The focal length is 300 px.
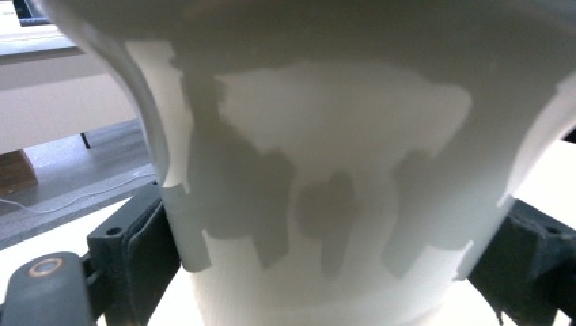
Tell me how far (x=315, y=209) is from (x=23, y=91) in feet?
5.073

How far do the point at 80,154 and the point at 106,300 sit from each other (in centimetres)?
214.9

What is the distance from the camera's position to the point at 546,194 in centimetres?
35.0

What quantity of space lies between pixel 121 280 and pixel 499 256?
8.9 centimetres

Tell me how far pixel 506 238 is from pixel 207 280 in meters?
0.073

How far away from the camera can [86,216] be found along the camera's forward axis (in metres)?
0.346

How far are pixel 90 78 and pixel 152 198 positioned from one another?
1493 mm

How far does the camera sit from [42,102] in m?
1.206

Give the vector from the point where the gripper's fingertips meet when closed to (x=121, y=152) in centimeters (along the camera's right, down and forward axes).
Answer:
(-104.7, -7.3, 171.4)

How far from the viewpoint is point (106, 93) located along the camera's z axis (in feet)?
4.362

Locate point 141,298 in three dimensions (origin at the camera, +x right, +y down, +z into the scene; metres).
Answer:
(-0.034, 0.032, 0.069)

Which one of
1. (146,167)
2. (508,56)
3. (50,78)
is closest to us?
(508,56)

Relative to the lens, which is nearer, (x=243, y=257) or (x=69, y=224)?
(x=243, y=257)

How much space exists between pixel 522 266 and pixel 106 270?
0.307ft

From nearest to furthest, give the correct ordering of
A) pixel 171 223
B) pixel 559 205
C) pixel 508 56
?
pixel 508 56 → pixel 171 223 → pixel 559 205

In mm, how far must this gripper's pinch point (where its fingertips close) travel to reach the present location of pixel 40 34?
1507

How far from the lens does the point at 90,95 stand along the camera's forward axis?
1.298 metres

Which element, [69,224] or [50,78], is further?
[50,78]

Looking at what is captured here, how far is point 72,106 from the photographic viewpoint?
1.274 metres

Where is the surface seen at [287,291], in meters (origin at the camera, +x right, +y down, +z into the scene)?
(0.000, 0.029, 0.066)

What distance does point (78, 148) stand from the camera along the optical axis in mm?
1881

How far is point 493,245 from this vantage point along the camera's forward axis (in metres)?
0.073

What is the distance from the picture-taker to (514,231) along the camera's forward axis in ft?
0.224

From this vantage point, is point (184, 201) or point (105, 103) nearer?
point (184, 201)

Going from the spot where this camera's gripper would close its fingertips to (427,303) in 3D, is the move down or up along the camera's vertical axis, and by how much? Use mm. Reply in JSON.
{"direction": "down", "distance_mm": 28}

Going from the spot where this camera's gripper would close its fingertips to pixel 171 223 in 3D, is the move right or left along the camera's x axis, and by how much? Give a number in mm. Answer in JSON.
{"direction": "left", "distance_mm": 38}

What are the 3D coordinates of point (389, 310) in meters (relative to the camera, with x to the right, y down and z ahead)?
(0.024, 0.036, 0.071)
